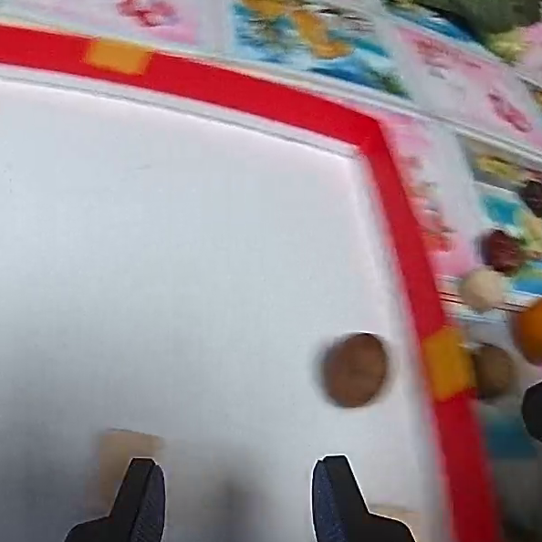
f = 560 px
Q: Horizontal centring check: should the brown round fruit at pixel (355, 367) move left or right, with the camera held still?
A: Left
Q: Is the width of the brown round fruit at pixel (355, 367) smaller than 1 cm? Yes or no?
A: No
